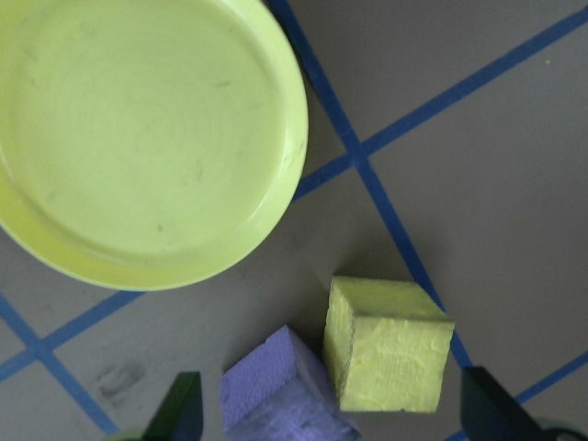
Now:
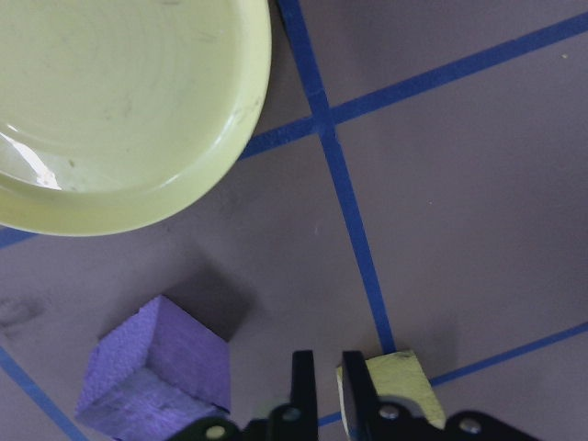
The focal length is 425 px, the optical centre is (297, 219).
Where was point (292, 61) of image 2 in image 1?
[323, 111]
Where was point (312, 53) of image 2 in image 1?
[338, 102]
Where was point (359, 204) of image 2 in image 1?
[404, 222]
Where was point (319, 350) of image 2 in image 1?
hidden
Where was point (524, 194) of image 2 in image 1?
[552, 186]
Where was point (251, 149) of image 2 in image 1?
[301, 190]
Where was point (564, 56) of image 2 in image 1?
[547, 62]
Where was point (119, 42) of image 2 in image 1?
[188, 124]
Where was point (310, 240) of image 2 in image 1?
[367, 263]
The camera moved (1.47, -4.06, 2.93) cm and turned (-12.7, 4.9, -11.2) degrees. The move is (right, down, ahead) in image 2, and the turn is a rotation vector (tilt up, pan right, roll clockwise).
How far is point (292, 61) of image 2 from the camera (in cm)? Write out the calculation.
Match in image 1: (323, 111)
Lens distortion: small
With the camera's turn undone = (323, 111) rotated by (12.7, -4.9, 11.2) degrees = (319, 8)
Shift in y = 8 - 61 = -53 px
Pixels from centre = 8 - 219 = -211 px
Depth = (focal length · move down - pixels from centre · move ahead) / shift = (425 · (-4.06) - (-211) · 2.93) / (-53) = (-1725.5 - (-618.23)) / (-53) = -1107.27 / (-53) = 20.9 cm
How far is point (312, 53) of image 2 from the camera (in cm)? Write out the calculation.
Match in image 1: (338, 102)
Lens distortion: small
With the camera's turn undone = (338, 102) rotated by (12.7, -4.9, 11.2) degrees = (337, 2)
Shift in y = 2 - 53 = -51 px
Pixels from centre = 2 - 219 = -217 px
Depth = (focal length · move down - pixels from centre · move ahead) / shift = (425 · (-4.06) - (-217) · 2.93) / (-51) = (-1725.5 - (-635.81)) / (-51) = -1089.69 / (-51) = 21.4 cm
